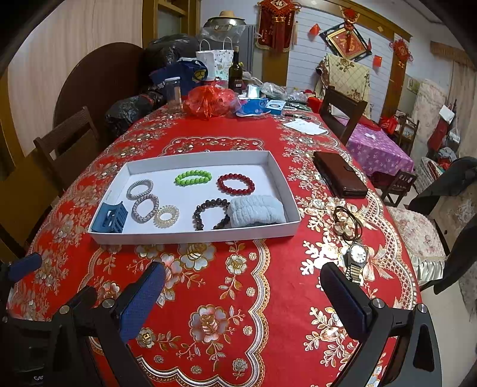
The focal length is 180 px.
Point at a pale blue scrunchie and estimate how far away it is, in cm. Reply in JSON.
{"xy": [257, 210], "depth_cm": 24.5}
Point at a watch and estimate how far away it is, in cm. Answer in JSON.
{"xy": [357, 254], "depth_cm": 23.3}
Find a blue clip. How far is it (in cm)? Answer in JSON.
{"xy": [111, 216], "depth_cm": 26.3}
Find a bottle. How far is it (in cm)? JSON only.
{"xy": [235, 71], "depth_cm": 76.0}
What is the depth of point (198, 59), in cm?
78.1
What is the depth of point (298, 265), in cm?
24.0
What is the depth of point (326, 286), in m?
0.097
